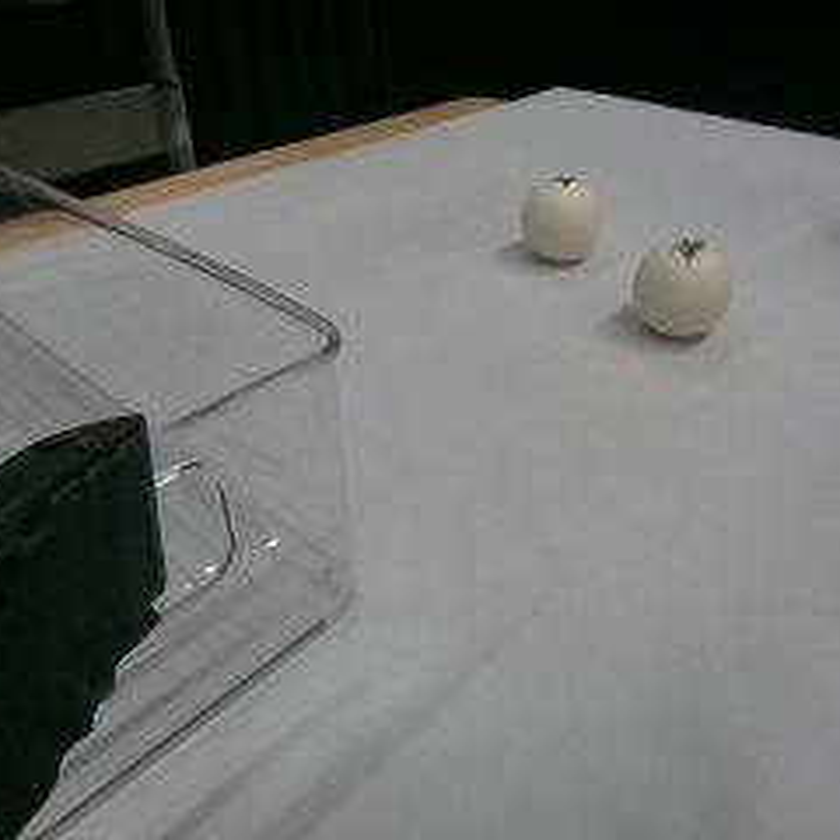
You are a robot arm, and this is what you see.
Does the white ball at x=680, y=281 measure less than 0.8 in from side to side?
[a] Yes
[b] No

[b] No

